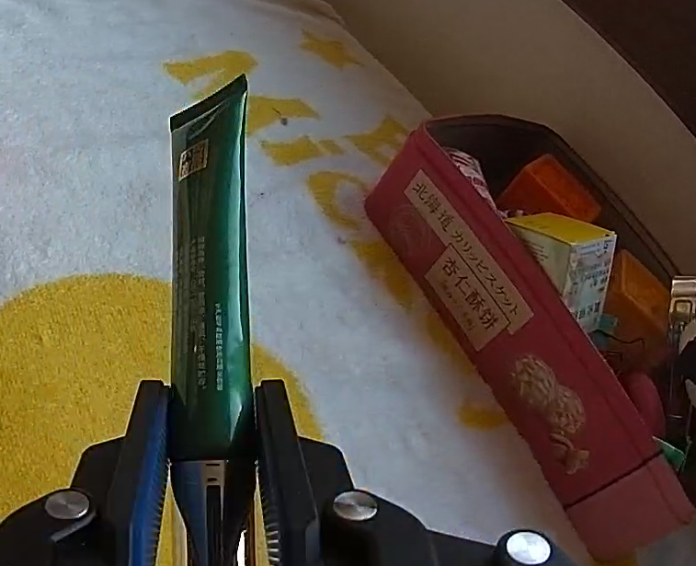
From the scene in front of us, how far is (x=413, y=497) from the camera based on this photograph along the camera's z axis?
0.21m

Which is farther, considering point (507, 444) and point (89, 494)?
point (507, 444)

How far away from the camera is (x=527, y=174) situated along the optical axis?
32.2 cm

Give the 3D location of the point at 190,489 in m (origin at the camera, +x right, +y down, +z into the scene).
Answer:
(-0.029, 0.041, 0.103)

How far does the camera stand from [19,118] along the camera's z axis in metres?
0.23

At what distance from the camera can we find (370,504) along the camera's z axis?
0.08m

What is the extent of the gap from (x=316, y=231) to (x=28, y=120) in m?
0.15

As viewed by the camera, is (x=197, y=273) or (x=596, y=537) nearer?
(x=197, y=273)

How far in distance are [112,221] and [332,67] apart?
0.25 m

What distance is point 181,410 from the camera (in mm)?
108

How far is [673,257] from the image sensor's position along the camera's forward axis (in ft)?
1.16

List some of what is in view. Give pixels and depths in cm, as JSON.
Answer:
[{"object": "green tube", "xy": [210, 248], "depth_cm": 12.2}]

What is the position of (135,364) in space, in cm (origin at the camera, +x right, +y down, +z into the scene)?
(-7.5, 3.0, 19.0)

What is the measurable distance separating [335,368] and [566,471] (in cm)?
12.4

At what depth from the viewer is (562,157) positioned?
39.5 cm

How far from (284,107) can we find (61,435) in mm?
250

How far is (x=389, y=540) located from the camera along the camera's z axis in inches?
2.97
